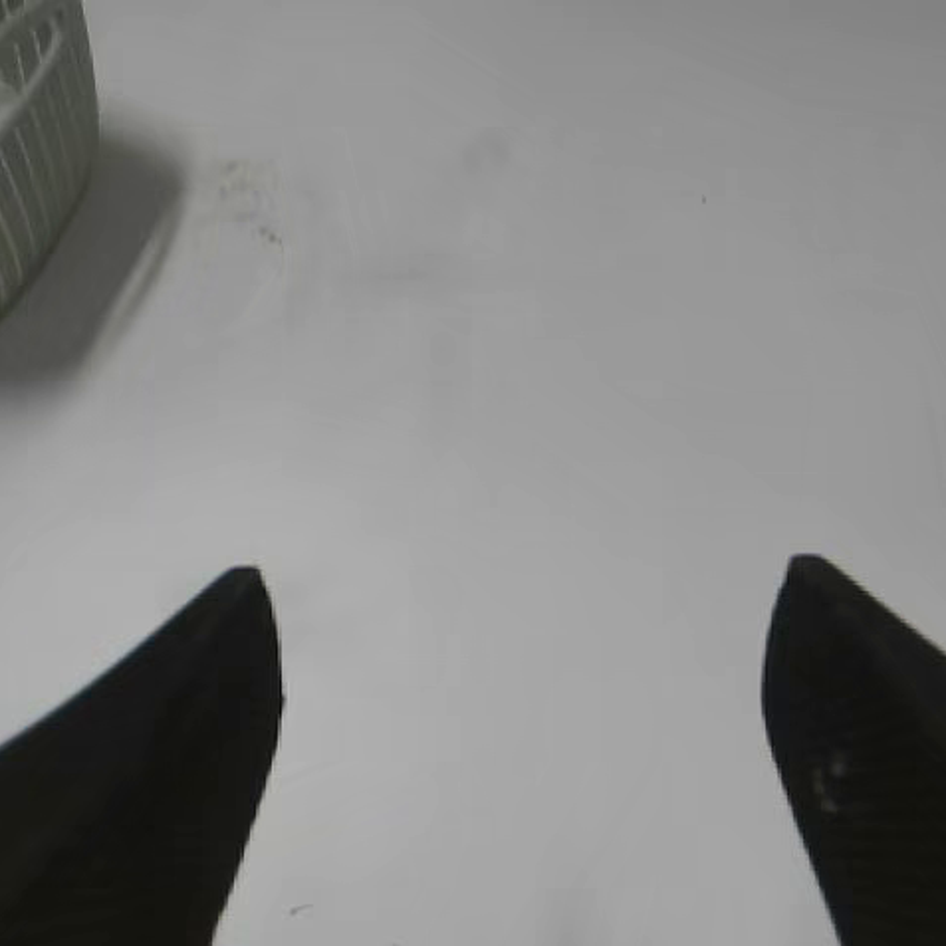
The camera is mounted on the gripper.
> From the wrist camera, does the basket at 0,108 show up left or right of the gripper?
left
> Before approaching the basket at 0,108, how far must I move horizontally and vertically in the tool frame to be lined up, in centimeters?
17.9 centimeters left; 3.7 centimeters up
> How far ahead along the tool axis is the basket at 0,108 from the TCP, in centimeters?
approximately 26.5 centimeters
